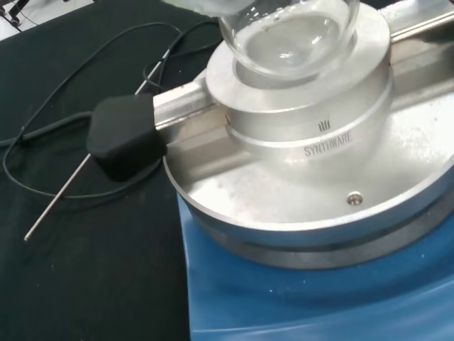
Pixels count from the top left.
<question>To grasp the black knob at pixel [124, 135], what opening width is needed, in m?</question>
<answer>Close to 0.030 m.</answer>
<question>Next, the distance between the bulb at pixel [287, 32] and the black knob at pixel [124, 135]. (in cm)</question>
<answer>approx 8.0 cm</answer>
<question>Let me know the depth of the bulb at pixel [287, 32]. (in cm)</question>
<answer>Looks like 17.8 cm.</answer>
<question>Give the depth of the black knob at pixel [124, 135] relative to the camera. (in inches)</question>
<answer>The camera is 7.3 in from the black knob at pixel [124, 135].</answer>
